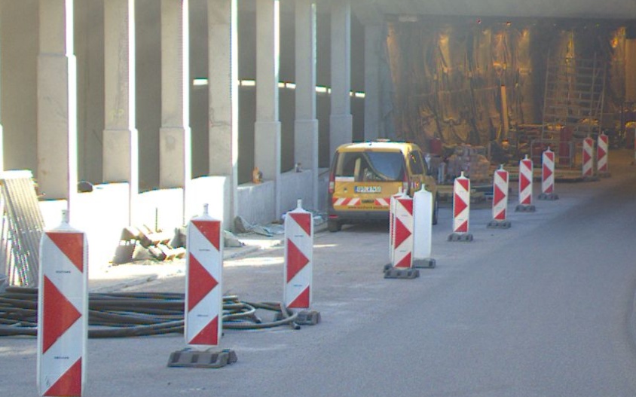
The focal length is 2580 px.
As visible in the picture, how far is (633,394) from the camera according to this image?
18.8 meters

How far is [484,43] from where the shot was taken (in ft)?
249

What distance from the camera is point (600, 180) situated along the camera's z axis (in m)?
69.5

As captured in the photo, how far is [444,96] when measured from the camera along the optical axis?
70.2 m

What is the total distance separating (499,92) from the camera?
78.2 meters

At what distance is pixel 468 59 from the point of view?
7312cm

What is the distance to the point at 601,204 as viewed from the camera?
60.6 metres

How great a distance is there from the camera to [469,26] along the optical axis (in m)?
72.8

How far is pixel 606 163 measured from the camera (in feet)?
233
